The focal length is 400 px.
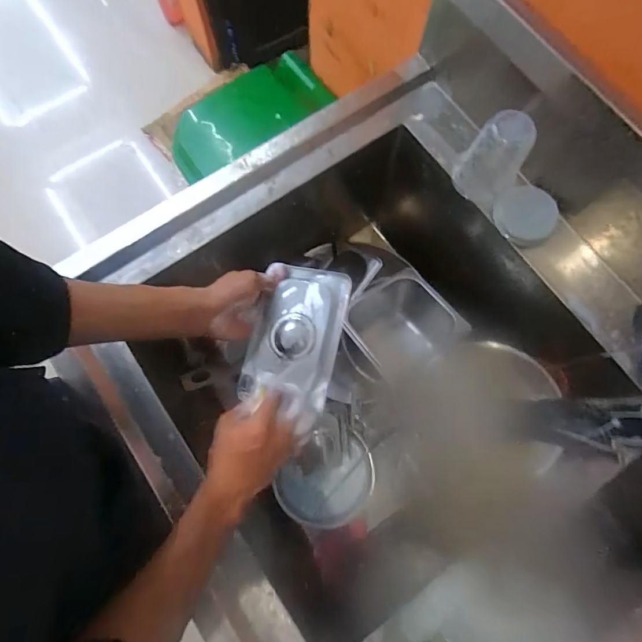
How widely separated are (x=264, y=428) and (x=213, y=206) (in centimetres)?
33.2

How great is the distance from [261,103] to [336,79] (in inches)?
7.80

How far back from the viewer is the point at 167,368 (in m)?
0.669

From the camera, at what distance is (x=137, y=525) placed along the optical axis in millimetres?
376

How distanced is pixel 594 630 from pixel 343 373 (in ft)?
1.823

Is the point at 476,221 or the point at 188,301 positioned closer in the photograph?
the point at 188,301

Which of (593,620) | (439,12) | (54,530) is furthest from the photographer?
(593,620)

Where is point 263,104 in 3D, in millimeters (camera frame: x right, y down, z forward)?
(-147, -552, 1016)

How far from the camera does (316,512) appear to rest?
72.2cm

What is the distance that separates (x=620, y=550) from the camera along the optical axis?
0.723 metres

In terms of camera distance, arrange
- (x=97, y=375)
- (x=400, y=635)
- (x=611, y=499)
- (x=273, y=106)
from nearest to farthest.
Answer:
(x=400, y=635)
(x=97, y=375)
(x=611, y=499)
(x=273, y=106)

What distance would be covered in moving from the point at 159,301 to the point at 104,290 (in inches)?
2.07

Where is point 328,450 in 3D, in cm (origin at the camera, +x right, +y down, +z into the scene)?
(1.3, 23.9, 73.8)

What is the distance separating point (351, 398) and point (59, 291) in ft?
1.594

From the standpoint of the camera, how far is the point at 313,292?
0.489 metres

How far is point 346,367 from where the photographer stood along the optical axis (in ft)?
2.379

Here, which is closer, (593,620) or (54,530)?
(54,530)

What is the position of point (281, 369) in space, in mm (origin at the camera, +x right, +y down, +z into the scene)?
(-47, 58, 476)

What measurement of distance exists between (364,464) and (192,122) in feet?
2.992

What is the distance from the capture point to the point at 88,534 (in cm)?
34.8

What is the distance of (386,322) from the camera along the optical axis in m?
0.794

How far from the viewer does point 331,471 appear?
734 mm

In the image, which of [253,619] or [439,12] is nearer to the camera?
[253,619]
